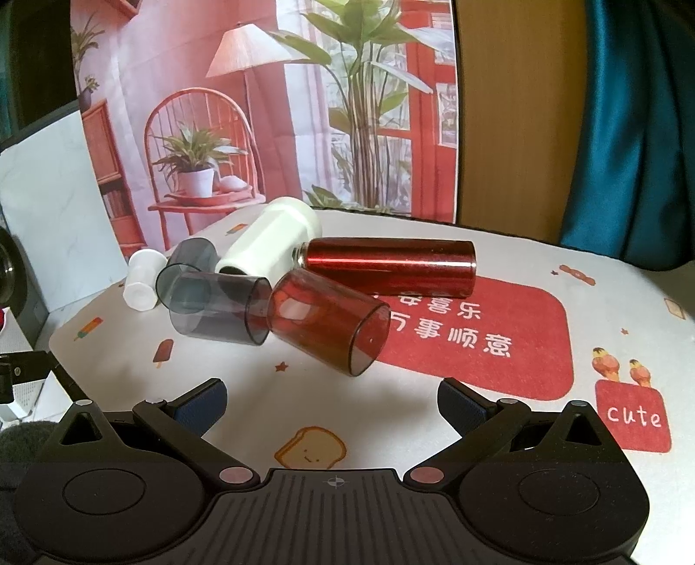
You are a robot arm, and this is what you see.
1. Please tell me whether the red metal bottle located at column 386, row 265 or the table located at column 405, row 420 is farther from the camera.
It's the red metal bottle.
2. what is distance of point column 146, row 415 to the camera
It's 7.4 centimetres away.
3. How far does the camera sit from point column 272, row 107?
Depth: 65.5 centimetres.
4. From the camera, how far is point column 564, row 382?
Estimated at 22.9 centimetres.
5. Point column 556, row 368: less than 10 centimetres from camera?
no
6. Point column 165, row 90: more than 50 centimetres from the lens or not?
yes
